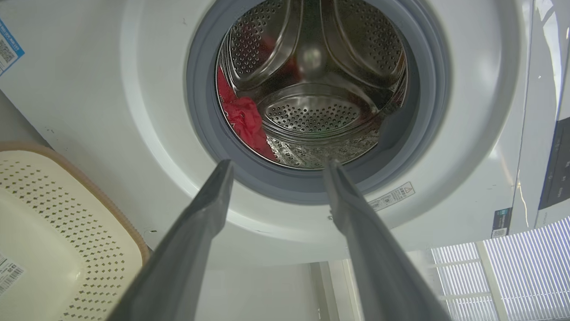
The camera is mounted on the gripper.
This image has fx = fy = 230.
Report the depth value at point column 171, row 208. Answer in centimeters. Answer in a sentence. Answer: From the viewpoint of this photo, point column 171, row 208 is 43.7 cm away.
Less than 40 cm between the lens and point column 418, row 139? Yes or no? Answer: Yes
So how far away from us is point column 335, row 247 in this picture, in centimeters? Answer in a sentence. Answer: From the lens, point column 335, row 247 is about 43.3 cm away.
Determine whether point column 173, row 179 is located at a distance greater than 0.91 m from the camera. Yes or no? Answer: No
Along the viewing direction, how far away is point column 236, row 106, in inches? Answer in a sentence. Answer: Point column 236, row 106 sits 19.1 in from the camera.
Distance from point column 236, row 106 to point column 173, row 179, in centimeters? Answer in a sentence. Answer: A string stretched from point column 173, row 179 to point column 236, row 106 would measure 19.3 cm.
